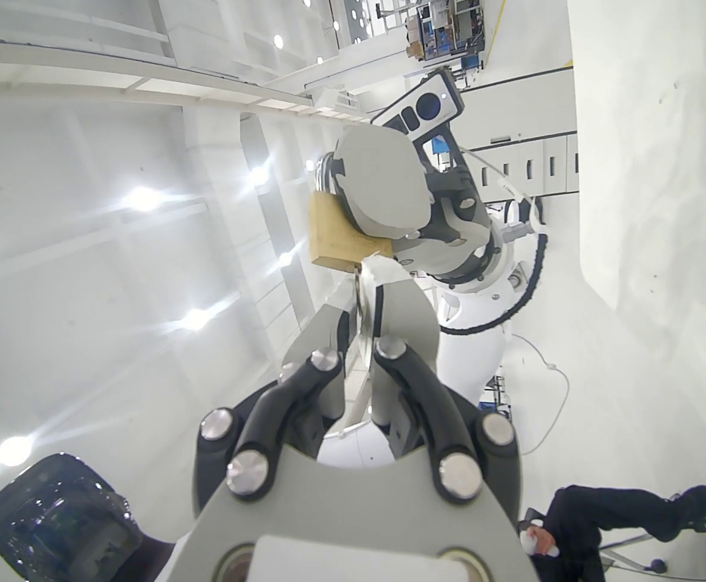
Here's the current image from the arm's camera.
(1) Depth of the surface at (231,293) minus depth of the key at (359,302), in meters?
Solution: 3.91 m
(2) Estimate depth: the surface at (415,32). In meters, please.
Solution: 4.02 m
(3) Is the surface at (90,214) farther from the camera than the surface at (362,47), or is it the other way around?
Solution: the surface at (362,47)
(4) Straight-line distance, the key at (359,302) to the surface at (477,144), in meters?
Solution: 1.74 m
(5) Taking depth into account, what's the distance between the surface at (204,139) and the surface at (415,32), in meters?
Solution: 3.45 m
